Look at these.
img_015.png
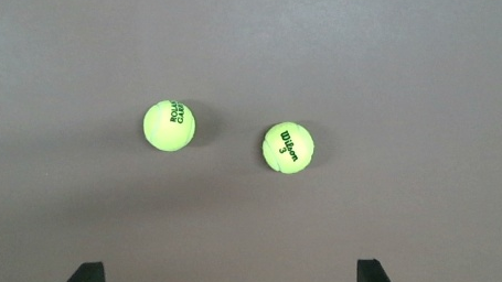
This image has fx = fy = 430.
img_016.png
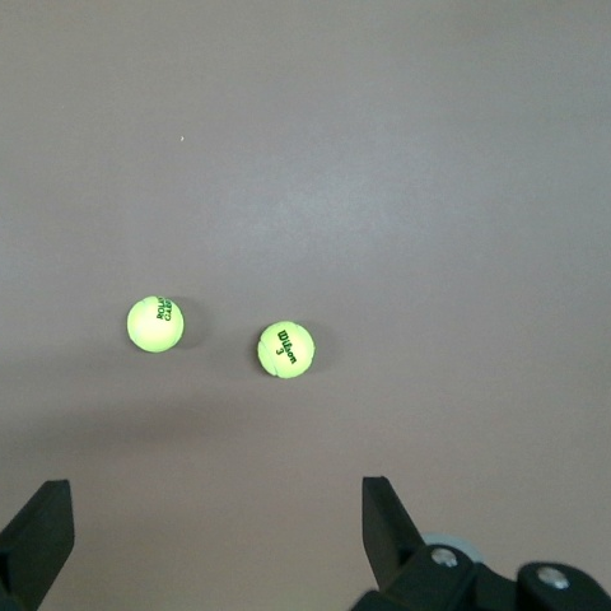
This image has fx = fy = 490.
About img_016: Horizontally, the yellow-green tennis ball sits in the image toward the left.
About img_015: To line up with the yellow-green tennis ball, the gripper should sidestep left.
